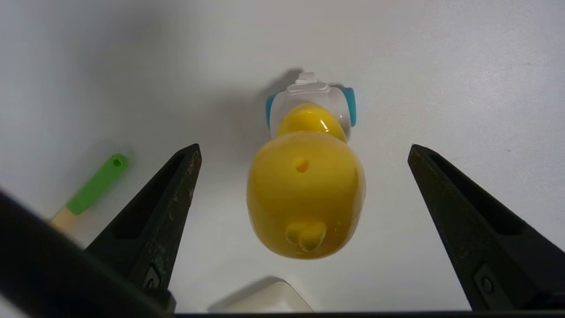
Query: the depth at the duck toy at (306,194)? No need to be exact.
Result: 9 cm
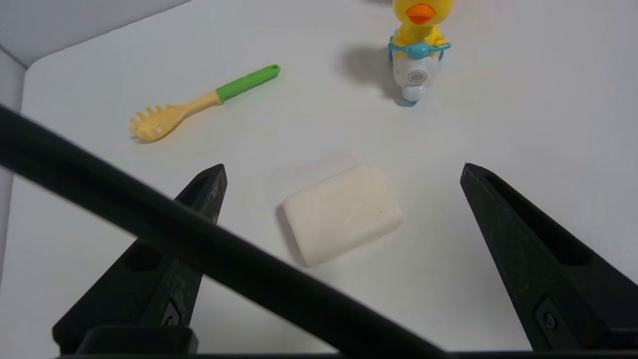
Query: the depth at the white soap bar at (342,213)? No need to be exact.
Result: 25 cm
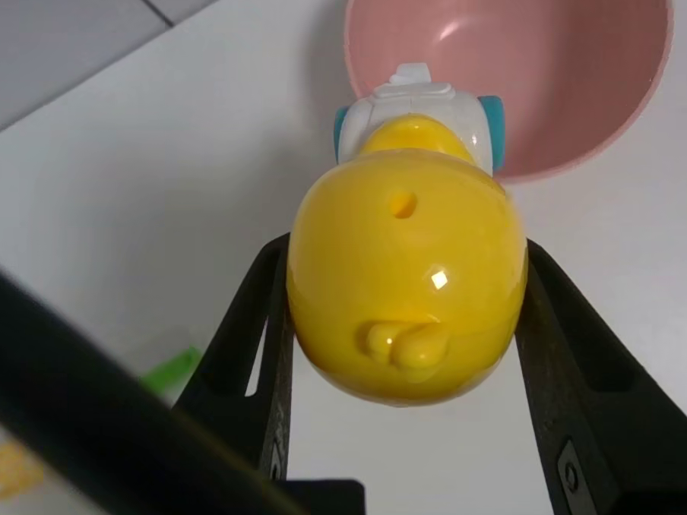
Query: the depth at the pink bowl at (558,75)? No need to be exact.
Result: 28 cm
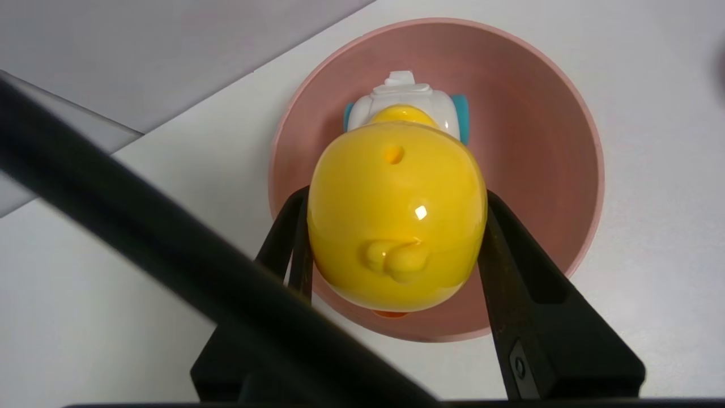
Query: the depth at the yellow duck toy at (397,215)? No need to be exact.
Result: 9 cm
